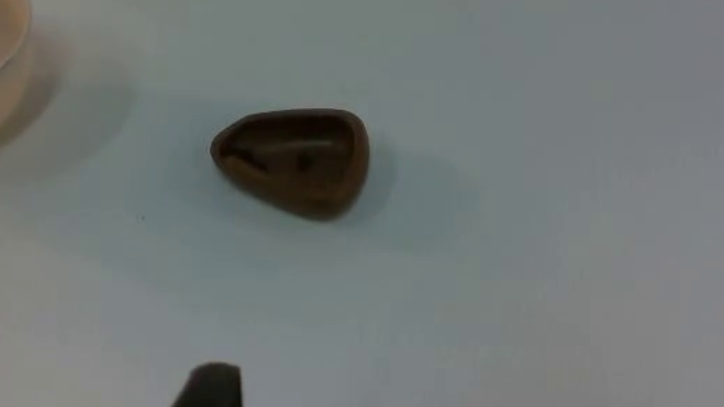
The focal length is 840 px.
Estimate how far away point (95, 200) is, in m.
0.510
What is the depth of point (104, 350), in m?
0.442
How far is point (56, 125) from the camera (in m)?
0.554
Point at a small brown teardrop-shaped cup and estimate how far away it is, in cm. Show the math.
Pixel: (299, 160)
Opposite edges: (216, 163), (367, 163)
Size in the image = 367 - 216 = 151 px
Real size ≈ 9.0 cm
Depth = focal length × real size / size in the image = 840 × 9.0 / 151 = 50.1 cm
